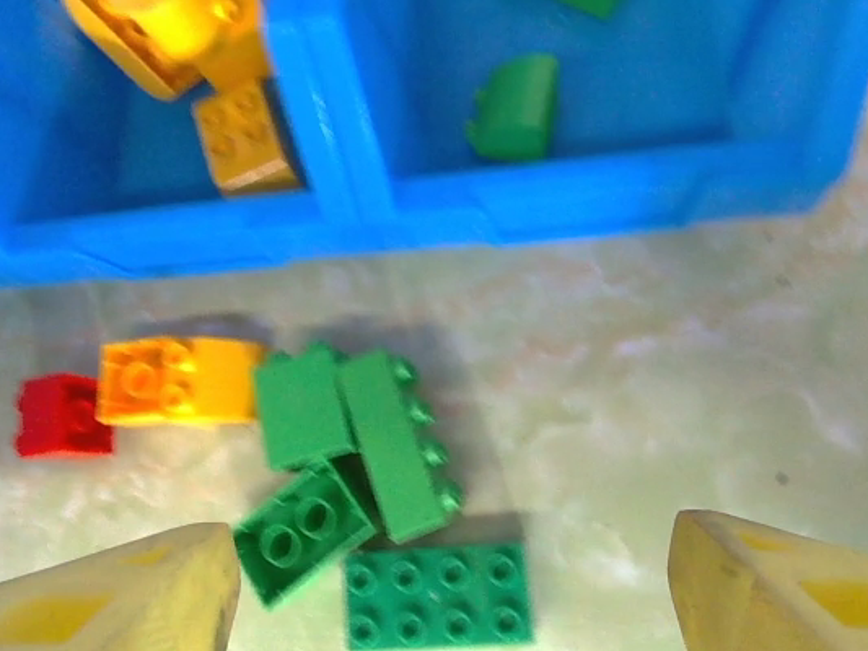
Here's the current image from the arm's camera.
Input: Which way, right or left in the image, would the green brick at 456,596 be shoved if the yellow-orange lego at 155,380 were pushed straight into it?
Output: right
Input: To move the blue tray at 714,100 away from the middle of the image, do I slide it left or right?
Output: right
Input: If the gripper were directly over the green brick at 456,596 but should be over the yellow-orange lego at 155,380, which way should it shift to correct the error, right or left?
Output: left
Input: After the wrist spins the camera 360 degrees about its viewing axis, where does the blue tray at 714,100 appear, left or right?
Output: right
